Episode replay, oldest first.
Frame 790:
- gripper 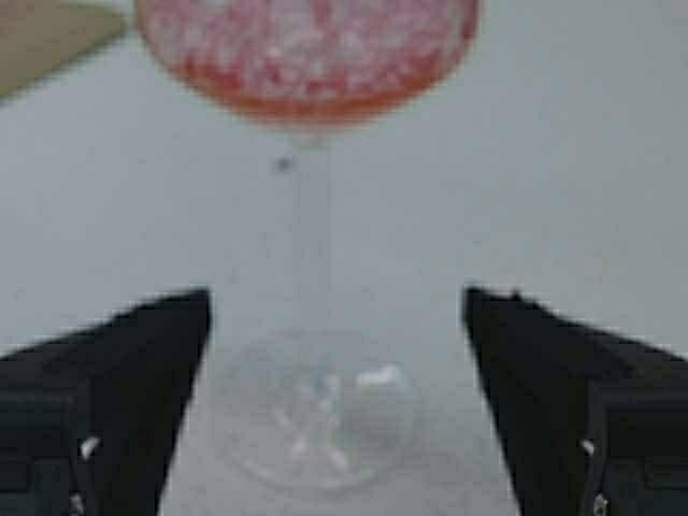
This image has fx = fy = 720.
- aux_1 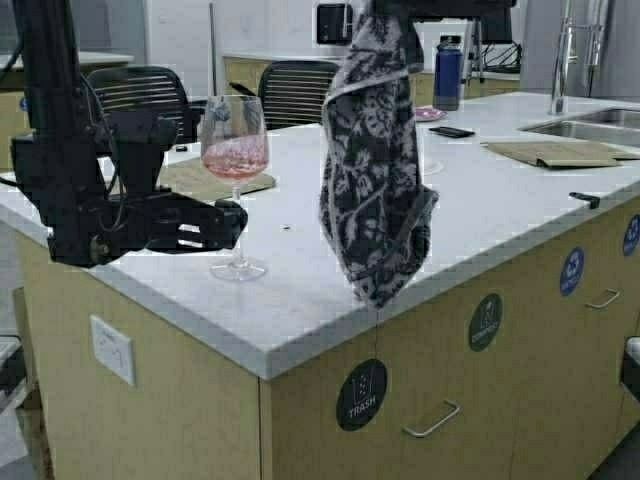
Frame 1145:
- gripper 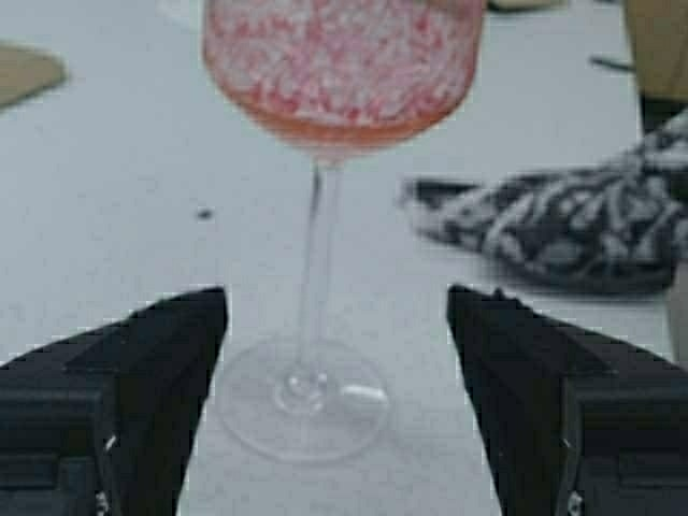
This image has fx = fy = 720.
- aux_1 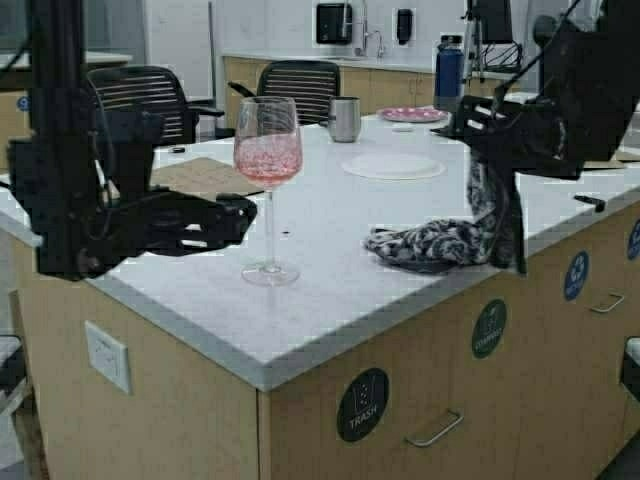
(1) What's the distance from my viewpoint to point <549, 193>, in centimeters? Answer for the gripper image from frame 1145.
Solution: around 35.2 centimetres
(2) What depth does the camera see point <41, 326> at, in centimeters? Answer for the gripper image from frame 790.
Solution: around 26.5 centimetres
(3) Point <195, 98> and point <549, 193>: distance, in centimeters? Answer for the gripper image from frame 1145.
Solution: around 27.3 centimetres
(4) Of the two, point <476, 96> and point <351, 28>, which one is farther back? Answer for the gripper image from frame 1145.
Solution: point <476, 96>
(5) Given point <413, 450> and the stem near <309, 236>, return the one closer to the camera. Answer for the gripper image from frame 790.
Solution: point <413, 450>
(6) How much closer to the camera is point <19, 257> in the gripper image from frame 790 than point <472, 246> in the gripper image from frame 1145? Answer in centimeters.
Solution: 6.8 centimetres
